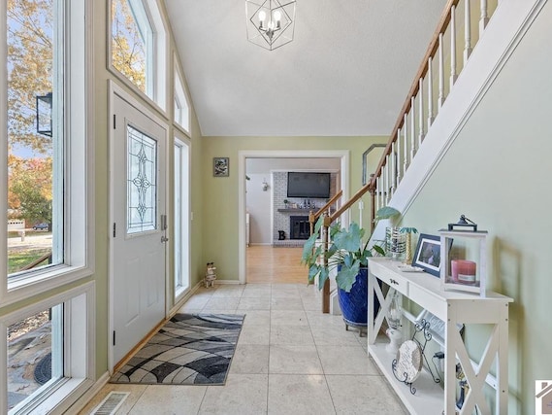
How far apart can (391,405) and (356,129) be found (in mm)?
3376

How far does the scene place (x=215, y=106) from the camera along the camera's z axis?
151 inches

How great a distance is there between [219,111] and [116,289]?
266 cm

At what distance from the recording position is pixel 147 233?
2.51 metres

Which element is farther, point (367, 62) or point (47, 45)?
point (367, 62)

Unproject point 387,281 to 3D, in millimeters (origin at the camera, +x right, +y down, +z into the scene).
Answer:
(728, 482, 1917)

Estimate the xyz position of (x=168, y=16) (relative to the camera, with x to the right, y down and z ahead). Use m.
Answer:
(-1.10, -1.94, 2.92)

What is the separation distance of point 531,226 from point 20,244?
2.26 m

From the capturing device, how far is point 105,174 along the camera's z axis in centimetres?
190

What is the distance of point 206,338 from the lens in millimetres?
2486

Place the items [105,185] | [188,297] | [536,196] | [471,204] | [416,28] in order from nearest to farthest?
[536,196], [471,204], [105,185], [416,28], [188,297]

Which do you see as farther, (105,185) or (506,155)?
(105,185)

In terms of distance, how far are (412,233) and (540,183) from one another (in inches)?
39.1

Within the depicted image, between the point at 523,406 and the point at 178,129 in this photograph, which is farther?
the point at 178,129

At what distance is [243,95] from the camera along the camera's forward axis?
3.69 m

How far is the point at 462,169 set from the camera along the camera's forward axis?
1.61m

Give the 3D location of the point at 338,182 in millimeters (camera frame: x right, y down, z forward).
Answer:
(1869, -763, 8809)

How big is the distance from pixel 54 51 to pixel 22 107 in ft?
1.55

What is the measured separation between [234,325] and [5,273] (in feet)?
6.39

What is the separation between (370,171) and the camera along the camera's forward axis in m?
4.24

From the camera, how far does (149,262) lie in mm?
2560

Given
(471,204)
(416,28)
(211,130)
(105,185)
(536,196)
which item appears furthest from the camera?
(211,130)

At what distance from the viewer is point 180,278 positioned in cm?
365
